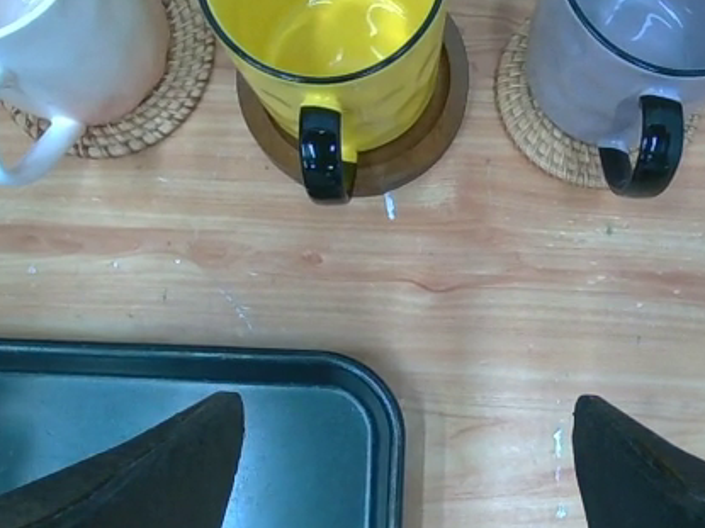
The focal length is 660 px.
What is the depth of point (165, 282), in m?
0.311
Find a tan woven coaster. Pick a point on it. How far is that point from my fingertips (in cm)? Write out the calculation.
Where the fingertips would meet: at (404, 413), depth ~ 14.9 cm
Tan woven coaster: at (532, 117), depth ~ 31.2 cm
Forward = object depth - fingertip depth = 31.2 - 14.9 = 16.3 cm
Right of the fingertips ~ 5.3 cm
Down from the fingertips ~ -11.8 cm
Distance = sqrt(forward**2 + right**2 + down**2) = sqrt(16.3**2 + 5.3**2 + (-11.8)**2) = 20.8 cm
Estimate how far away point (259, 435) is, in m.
0.305
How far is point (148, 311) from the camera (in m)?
0.310
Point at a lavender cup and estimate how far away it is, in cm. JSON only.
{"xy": [668, 17], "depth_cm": 30.4}
